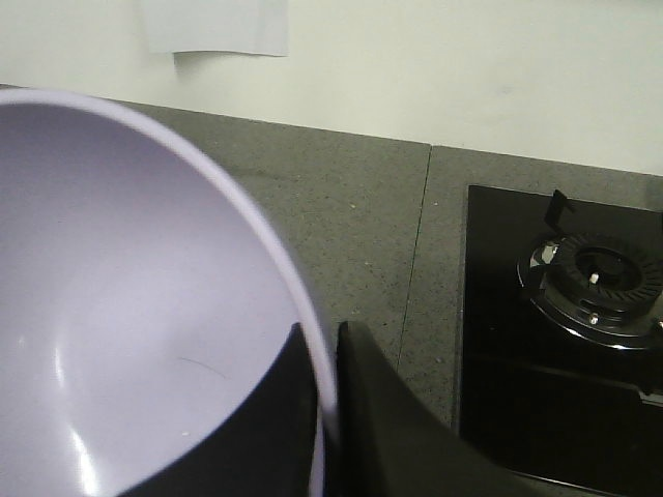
Camera-to-spot at (645, 222) range?
671 mm.
camera distance: the burner at pixel (596, 275) less than the bowl at pixel (124, 311)?
No.
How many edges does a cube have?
12 edges
How far off is the spot at (269, 251) from whoever took this picture?
103 mm.
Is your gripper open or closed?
Closed on the bowl's rim
camera to the spot at (182, 460) distance pls
66 mm.
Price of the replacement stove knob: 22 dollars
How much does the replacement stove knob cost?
The replacement stove knob costs 22 dollars.
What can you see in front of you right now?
A large white bowl-like object is held close to the camera by dark gripper fingers, above a speckled grey countertop with a black gas stove on the right.
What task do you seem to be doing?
I seem to be moving a white bowl over a kitchen counter.
